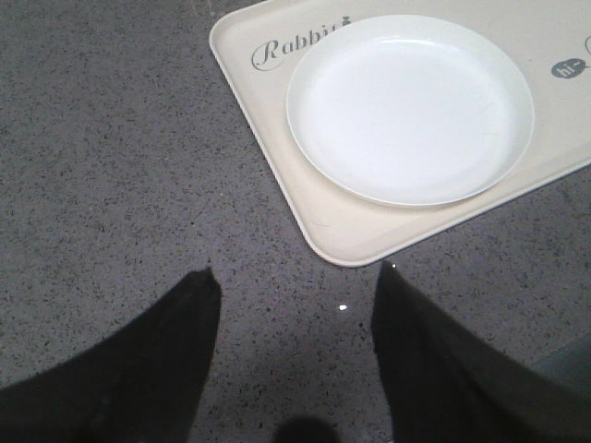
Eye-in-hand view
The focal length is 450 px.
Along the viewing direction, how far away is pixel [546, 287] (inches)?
Around 11.5 inches
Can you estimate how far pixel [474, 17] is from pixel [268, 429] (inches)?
Around 14.8 inches
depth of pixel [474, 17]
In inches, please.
Around 16.1 inches
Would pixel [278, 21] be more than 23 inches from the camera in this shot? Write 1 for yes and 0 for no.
0
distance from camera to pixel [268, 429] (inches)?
Around 10.3 inches
